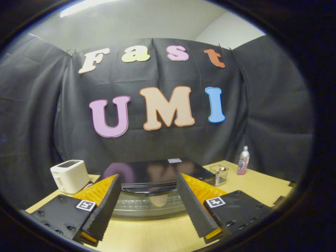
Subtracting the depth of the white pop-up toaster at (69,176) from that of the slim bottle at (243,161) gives 19.9 centimetres.
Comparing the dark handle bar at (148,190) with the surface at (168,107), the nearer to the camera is the dark handle bar at (148,190).
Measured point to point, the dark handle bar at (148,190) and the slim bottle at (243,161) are 56.2 centimetres apart.
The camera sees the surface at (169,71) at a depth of 73.5 centimetres.
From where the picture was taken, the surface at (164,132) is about 72.5 centimetres away.
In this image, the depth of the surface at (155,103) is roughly 71.1 centimetres.
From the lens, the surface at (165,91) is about 72.6 centimetres away.
